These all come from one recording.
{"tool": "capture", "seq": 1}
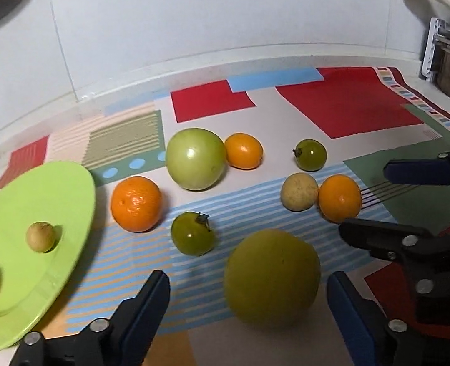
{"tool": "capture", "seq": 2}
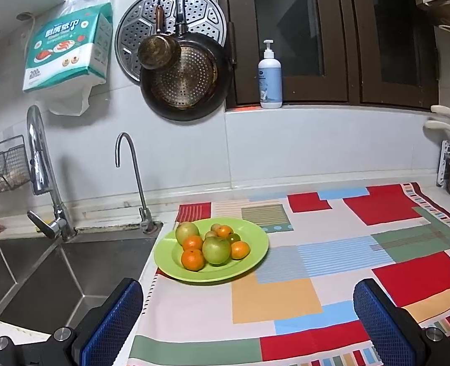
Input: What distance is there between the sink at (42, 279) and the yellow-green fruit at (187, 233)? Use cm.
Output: It comes to 39.0 cm.
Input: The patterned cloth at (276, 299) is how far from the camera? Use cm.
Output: Looks like 34.6 cm.
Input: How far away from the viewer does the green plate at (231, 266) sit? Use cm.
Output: Roughly 42.2 cm.
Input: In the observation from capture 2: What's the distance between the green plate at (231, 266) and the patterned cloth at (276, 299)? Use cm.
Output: Around 10.3 cm.
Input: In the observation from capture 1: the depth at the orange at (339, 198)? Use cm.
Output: The orange at (339, 198) sits about 16.0 cm away.
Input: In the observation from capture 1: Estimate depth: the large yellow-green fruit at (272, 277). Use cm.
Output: I'd estimate 10.7 cm.
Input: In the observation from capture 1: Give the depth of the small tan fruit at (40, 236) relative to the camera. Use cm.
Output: 16.5 cm from the camera.
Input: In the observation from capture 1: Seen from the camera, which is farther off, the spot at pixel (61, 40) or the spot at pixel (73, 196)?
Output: The spot at pixel (61, 40) is the farther one.
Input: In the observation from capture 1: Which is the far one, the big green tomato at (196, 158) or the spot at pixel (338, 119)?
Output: The spot at pixel (338, 119) is the farther one.
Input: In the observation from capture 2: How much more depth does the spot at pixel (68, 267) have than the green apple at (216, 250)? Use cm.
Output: Roughly 11.0 cm.
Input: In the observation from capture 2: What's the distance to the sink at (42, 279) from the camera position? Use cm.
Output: Looks like 47.2 cm.
